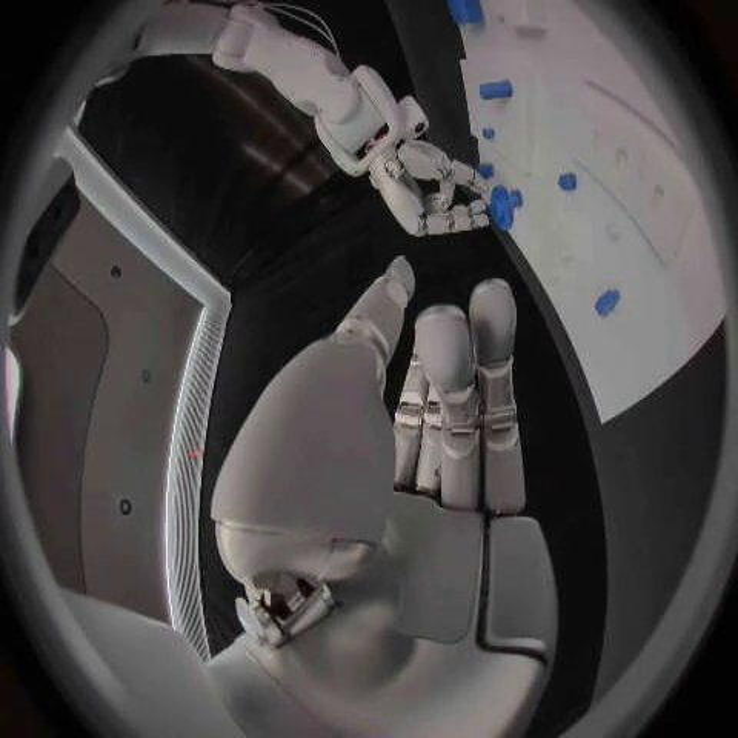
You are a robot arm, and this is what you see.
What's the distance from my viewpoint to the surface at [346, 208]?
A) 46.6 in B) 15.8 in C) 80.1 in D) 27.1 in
A
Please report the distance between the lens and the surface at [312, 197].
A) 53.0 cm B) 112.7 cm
B
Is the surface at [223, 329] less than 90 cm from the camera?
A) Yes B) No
B
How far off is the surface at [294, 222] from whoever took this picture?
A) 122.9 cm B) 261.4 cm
A
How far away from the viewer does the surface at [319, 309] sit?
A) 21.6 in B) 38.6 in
B
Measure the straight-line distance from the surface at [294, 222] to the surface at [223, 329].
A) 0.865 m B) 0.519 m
A
